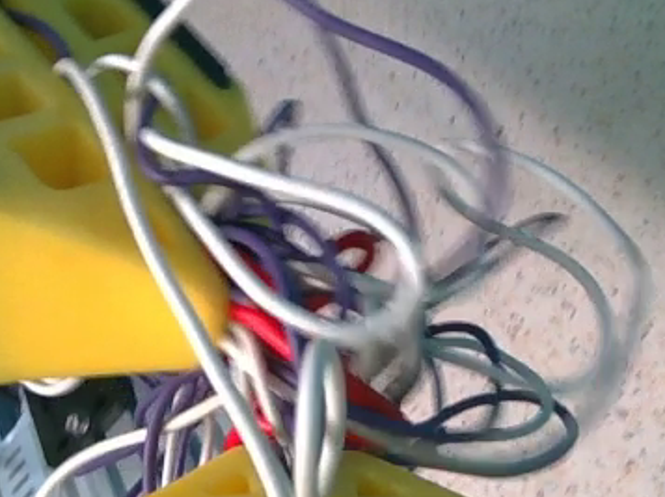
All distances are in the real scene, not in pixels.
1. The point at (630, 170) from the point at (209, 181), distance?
I'd say 25.6 cm.
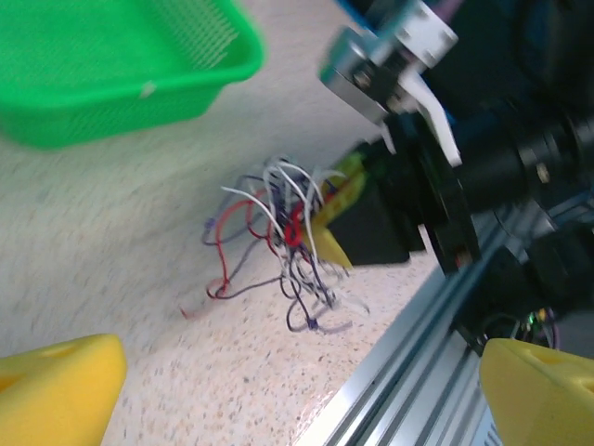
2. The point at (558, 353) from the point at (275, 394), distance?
I'd say 25.3 cm.
